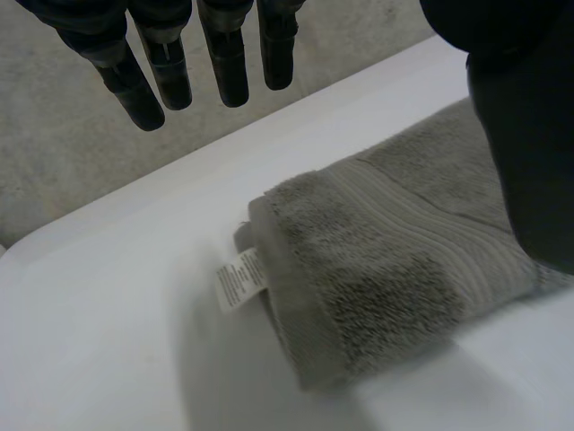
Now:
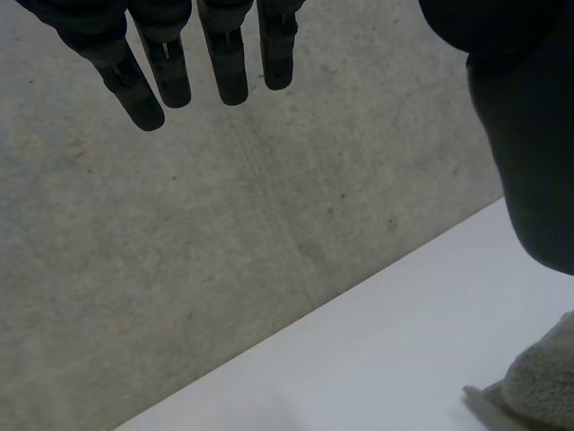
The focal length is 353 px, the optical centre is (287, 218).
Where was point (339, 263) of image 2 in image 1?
[332, 51]
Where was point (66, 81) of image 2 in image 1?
out of view
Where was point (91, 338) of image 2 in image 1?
[80, 100]
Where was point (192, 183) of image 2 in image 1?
out of view
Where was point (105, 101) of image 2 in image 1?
out of view
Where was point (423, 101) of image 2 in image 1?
out of view
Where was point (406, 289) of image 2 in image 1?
[398, 71]
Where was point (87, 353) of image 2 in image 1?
[78, 115]
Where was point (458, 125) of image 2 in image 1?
out of view
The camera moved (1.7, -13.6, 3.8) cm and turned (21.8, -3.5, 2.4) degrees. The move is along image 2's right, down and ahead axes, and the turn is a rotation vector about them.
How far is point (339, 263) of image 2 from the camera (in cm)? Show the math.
Same point in image 1: (332, 51)
Lens distortion: small
With the camera's turn undone = (332, 51) rotated by (-21.8, 3.5, -2.4) degrees = (345, 194)
Disparity in y = 194 - 263 = -69 px
Pixels from centre = 194 - 218 = -24 px
Depth = (focal length × move down - pixels from centre × move ahead) / disparity = (353 × (-13.6) - (-24) × 3.8) / (-69) = (-4800.8 - (-91.2)) / (-69) = -4709.6 / (-69) = 68.3 cm
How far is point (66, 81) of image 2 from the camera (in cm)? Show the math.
Same point in image 1: out of view, so can't triangulate
Estimated depth ≈ 52.0 cm
